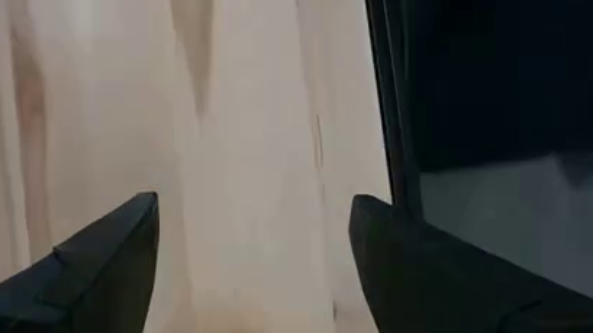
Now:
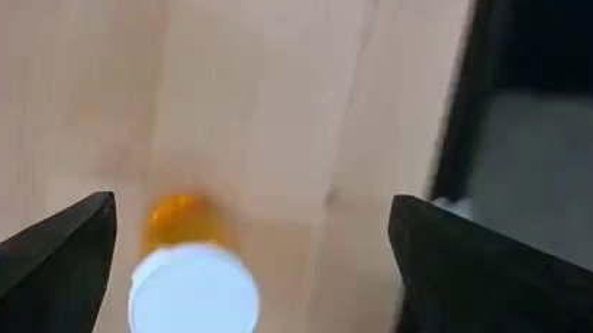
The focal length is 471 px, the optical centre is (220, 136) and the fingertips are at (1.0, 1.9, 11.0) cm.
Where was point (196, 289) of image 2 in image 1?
out of view
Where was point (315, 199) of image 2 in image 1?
[325, 315]
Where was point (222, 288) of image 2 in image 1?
out of view
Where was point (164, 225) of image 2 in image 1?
out of view
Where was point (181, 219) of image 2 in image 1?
out of view
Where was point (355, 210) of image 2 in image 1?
[353, 316]
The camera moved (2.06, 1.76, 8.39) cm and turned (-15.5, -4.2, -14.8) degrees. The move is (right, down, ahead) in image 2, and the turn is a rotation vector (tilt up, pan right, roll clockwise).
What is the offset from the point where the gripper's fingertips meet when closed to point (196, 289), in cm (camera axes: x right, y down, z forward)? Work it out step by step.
In image 1: out of view, so can't triangulate
Estimated depth: about 19.9 cm
Right of the camera = (x - centre x) * depth / focal length = (196 - 220) * 19.9 / 471 = -1.0 cm
Down from the camera = (y - centre y) * depth / focal length = (289 - 136) * 19.9 / 471 = 6.5 cm
From the fingertips = (right, down, depth) - fingertips = (-1.0, 6.5, 19.9) - (1.0, 1.9, 11.0) = (-2.0, 4.6, 8.9) cm
Between the fingers? no
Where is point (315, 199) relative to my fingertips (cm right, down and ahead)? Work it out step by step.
In image 1: (325, 315)
Lens distortion: small
Corrected for the turn = (325, 315) rotated by (15.5, 4.2, 14.8) degrees = (322, 206)
Disparity in x = 322 - 315 = 7 px, too small to triangulate
Estimated depth: about 23.5 cm
Right of the camera = (x - centre x) * depth / focal length = (315 - 220) * 23.5 / 471 = 4.7 cm
Down from the camera = (y - centre y) * depth / focal length = (199 - 136) * 23.5 / 471 = 3.1 cm
From the fingertips = (right, down, depth) - fingertips = (4.7, 3.1, 23.5) - (1.0, 1.9, 11.0) = (3.7, 1.2, 12.5) cm
Between the fingers? no
